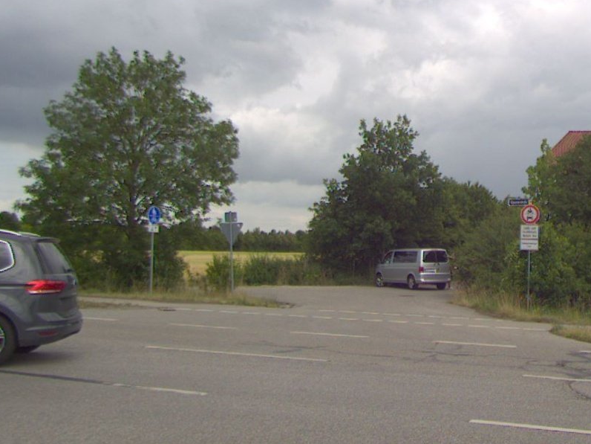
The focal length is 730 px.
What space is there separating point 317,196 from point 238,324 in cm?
2881

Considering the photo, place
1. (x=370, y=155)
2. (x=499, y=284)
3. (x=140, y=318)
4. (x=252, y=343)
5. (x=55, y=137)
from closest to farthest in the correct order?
(x=252, y=343) → (x=140, y=318) → (x=499, y=284) → (x=55, y=137) → (x=370, y=155)

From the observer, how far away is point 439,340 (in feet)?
42.4

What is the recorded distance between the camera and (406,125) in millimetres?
42116

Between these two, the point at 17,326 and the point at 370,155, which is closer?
the point at 17,326

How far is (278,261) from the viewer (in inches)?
1610

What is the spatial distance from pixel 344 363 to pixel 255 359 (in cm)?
123

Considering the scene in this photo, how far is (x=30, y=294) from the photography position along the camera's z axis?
9.78m

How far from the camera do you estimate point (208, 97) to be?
3022cm

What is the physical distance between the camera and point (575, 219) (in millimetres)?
24465

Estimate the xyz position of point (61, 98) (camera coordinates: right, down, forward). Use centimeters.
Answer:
(-844, -440, 2989)

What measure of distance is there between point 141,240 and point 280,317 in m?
12.9

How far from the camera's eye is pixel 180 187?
27.5 m

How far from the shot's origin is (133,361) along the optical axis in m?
9.81

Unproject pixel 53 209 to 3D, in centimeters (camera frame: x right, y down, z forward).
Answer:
(-879, -43, 2993)

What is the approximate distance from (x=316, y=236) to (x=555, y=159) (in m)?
14.3

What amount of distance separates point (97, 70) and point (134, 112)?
7.25 ft

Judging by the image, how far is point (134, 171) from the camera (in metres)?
28.2

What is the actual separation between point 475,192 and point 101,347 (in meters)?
55.3

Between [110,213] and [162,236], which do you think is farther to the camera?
[162,236]

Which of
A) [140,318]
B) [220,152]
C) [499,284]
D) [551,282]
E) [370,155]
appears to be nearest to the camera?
[140,318]

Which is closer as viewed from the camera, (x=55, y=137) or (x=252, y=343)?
(x=252, y=343)

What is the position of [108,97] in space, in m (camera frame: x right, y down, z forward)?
(-6.38, -4.20, 27.99)
